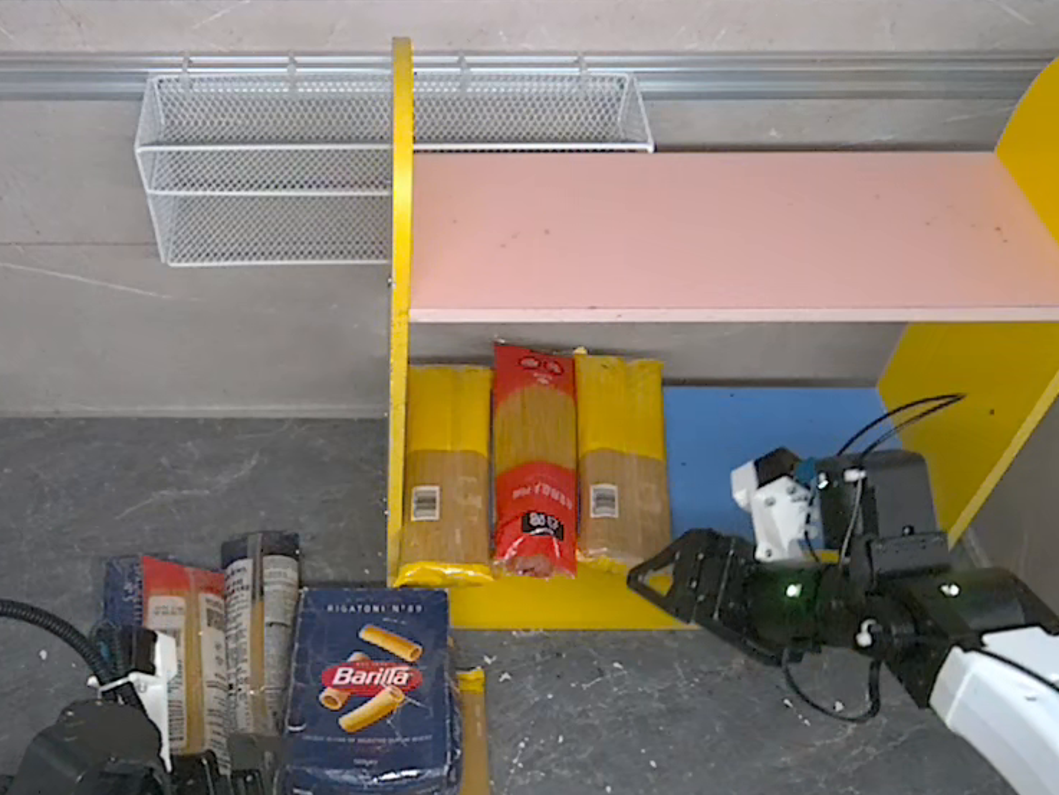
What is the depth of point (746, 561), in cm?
73.1
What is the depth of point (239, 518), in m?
1.146
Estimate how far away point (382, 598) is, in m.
0.980
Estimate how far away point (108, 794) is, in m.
0.534
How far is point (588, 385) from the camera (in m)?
1.031
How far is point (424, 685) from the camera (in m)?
0.910
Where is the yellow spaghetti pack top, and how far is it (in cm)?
(447, 413), 100.0 cm
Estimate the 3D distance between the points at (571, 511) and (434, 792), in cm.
26.9
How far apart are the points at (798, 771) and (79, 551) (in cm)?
74.0
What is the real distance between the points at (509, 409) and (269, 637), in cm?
31.7
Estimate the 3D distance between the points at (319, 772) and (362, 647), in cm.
13.9
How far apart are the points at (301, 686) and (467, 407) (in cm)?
31.1
